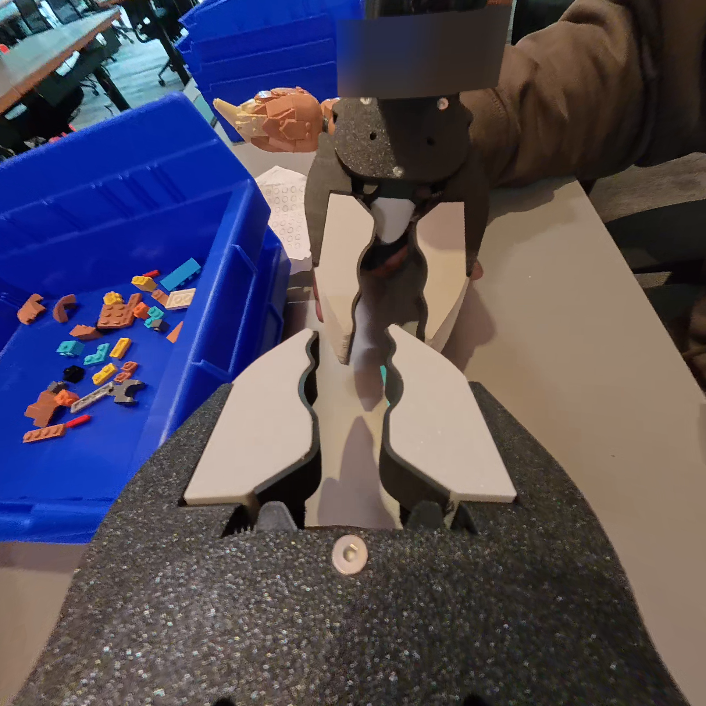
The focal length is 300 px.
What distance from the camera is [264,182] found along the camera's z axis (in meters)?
0.375

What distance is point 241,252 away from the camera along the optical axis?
6.80 inches

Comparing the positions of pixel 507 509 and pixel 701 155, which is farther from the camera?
pixel 701 155

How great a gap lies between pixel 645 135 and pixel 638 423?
24.8 centimetres

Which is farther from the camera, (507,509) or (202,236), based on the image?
(202,236)

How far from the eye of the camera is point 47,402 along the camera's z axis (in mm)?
207

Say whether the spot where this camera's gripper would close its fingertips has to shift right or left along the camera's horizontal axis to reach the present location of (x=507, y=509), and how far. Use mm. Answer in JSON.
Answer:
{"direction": "right", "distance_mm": 32}

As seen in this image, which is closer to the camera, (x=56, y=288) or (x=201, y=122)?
(x=201, y=122)

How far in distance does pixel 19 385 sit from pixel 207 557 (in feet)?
1.036

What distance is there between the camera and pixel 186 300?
0.747 feet

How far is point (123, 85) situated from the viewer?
374.2 centimetres

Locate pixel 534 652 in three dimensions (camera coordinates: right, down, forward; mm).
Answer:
(24, 40, 40)

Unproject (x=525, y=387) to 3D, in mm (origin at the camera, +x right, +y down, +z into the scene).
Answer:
(116, 23, 200)

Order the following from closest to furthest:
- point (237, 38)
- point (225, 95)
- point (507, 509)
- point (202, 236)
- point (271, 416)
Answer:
1. point (507, 509)
2. point (271, 416)
3. point (202, 236)
4. point (237, 38)
5. point (225, 95)

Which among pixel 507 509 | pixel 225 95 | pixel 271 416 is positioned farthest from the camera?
pixel 225 95

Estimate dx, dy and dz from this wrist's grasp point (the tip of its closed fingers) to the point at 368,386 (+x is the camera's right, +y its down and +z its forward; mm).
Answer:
(13, 35, 77)

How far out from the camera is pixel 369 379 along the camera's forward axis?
0.224 meters

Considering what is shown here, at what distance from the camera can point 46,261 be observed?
259mm

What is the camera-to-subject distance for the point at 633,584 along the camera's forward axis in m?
0.144

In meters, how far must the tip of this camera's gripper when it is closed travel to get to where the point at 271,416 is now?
0.071

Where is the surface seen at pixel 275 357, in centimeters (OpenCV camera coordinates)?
(-2.8, 0.2, 10.6)

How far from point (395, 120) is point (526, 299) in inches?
6.22

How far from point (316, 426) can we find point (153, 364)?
187 mm

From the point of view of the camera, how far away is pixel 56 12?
342.2 centimetres

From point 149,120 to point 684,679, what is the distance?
1.249 feet

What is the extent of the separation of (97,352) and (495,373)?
29.7cm

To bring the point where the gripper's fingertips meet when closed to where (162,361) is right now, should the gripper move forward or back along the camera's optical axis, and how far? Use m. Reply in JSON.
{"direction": "forward", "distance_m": 0.066}
